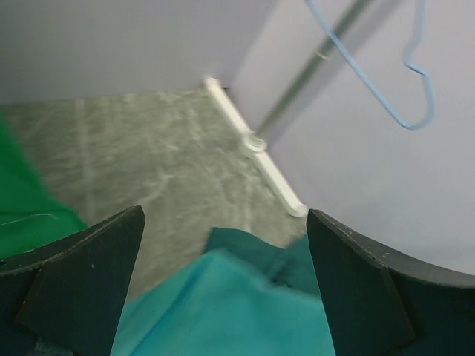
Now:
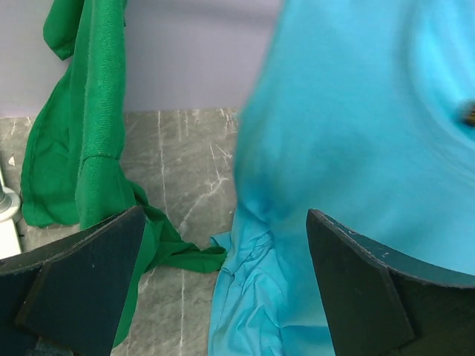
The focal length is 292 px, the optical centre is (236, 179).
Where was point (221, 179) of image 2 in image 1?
[165, 176]
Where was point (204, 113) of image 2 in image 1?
[139, 99]
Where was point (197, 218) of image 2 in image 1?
hidden
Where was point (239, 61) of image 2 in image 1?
[174, 31]
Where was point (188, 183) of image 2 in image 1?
[123, 187]
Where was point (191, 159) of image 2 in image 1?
[124, 156]
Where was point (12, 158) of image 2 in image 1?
out of view
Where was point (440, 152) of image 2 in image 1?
moved
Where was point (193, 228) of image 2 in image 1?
hidden
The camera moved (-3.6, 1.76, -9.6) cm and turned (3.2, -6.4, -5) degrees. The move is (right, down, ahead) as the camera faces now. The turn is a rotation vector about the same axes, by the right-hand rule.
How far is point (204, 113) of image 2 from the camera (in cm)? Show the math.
In image 1: (139, 99)
Lens distortion: small
With the camera's turn undone = (139, 99) rotated by (-3.2, 6.4, 5) degrees = (181, 112)
Disparity in x = 181 - 204 = -23 px
Pixels from centre = 181 - 236 = -55 px
Depth = (focal length * move right - pixels from centre * move ahead) / disparity = (292 * (-3.6) - (-55) * (-9.6)) / (-23) = (-1051.2 - 528) / (-23) = -1579.2 / (-23) = 68.7 cm
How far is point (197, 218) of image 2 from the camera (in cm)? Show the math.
In image 1: hidden, so can't triangulate
Depth by eye: about 54.8 cm
